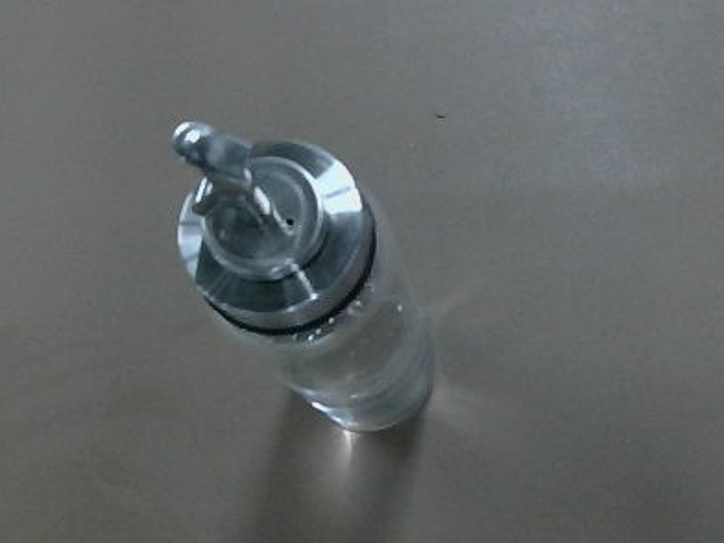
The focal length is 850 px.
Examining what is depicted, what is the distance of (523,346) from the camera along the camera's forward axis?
0.371 meters

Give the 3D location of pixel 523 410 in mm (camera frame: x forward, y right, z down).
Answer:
(363, 68, 59)

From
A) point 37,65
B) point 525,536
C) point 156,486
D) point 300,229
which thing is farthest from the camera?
point 37,65

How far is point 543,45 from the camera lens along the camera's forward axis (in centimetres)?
41.1

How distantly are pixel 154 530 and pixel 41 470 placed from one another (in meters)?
0.061

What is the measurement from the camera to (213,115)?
0.429 m

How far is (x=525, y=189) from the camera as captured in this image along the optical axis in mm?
392

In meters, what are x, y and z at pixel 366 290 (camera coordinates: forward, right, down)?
(0.238, 0.001, 0.005)

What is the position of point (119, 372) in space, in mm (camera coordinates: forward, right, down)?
(397, -112, 46)

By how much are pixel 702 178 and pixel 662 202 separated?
0.84 inches

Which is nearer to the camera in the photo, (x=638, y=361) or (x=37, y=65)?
(x=638, y=361)

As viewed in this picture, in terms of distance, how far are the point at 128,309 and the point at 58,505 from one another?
0.091 meters

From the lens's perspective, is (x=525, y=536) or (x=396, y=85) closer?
(x=525, y=536)

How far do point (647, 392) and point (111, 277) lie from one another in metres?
0.249

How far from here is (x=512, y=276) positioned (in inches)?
14.99

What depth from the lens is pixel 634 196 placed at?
382 mm

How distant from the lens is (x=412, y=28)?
0.425m

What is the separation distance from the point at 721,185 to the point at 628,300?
0.068 m

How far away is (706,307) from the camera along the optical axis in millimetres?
364

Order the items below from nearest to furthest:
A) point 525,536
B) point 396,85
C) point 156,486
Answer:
point 525,536
point 156,486
point 396,85

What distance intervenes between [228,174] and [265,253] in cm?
3.3

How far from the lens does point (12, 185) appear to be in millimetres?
435

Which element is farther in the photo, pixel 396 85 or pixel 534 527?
pixel 396 85
